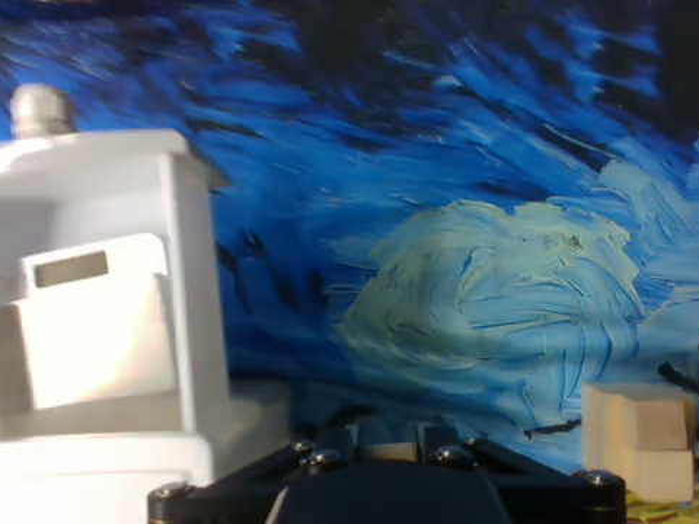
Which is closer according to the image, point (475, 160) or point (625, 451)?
point (625, 451)

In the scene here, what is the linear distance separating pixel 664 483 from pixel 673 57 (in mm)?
313

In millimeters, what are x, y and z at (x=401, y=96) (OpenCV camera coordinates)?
(40, -126, 500)

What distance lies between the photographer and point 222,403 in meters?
0.364

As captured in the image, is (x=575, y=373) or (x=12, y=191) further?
(x=575, y=373)

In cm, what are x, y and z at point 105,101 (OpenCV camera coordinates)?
(-18.4, -12.2, 51.6)

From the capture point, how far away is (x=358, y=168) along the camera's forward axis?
1.637ft

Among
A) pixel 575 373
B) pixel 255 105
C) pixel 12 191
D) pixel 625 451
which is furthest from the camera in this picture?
pixel 255 105

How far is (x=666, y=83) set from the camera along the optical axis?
1.597ft

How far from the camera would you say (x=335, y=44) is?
506 millimetres

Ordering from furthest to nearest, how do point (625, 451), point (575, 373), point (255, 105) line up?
point (255, 105), point (575, 373), point (625, 451)

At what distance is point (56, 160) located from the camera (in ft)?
1.050

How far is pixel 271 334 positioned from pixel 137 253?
13.7 cm

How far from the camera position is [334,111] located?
0.503m

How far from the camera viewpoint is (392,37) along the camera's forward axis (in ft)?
1.651

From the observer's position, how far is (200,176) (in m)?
0.363

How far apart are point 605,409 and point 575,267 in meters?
0.110

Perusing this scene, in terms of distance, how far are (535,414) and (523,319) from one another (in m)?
0.070

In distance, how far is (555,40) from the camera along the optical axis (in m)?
0.495

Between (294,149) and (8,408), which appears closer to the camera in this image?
(8,408)

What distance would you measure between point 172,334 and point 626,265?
325 mm

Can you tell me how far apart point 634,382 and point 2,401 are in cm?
41.1

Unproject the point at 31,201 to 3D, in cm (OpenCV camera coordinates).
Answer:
(-18.1, -3.5, 39.2)
